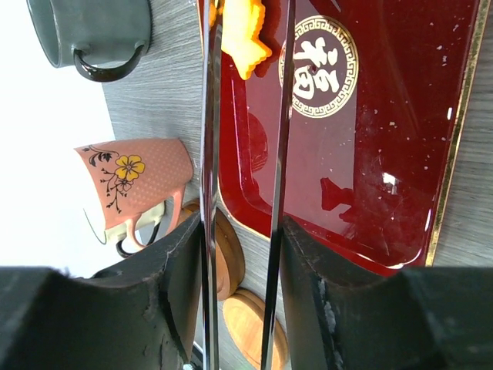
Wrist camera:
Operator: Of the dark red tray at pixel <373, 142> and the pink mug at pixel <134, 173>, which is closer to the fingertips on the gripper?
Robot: dark red tray
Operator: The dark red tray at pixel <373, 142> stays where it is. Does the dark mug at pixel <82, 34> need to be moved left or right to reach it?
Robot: right
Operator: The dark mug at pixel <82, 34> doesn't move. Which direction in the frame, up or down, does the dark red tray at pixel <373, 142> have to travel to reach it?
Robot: up
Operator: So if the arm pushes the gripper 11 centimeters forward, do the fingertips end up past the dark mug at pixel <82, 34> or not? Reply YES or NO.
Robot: NO.
